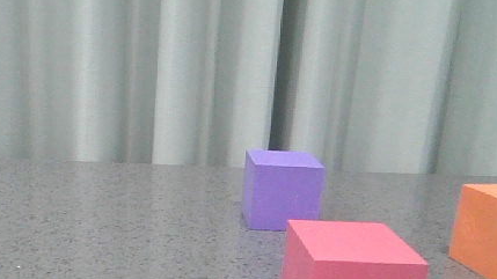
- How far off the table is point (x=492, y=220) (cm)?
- Its height is 4.3 centimeters.
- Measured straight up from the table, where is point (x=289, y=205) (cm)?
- It's 2.3 centimeters up.
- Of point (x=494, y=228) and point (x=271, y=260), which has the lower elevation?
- It's point (x=271, y=260).
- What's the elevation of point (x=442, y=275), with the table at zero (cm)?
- It's 0.0 centimeters up.
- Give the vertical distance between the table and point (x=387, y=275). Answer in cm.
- It's 5.3 centimeters up.
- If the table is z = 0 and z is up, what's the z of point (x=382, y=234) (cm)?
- Its height is 6.1 centimeters.
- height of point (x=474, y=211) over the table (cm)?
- It's 4.4 centimeters up.
